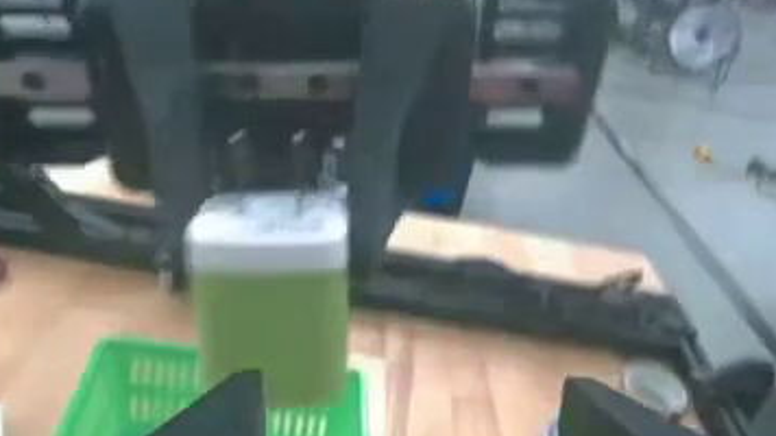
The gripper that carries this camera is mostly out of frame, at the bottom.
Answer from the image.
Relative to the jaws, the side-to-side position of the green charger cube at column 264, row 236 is 31mm left.
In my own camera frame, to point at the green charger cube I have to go up.
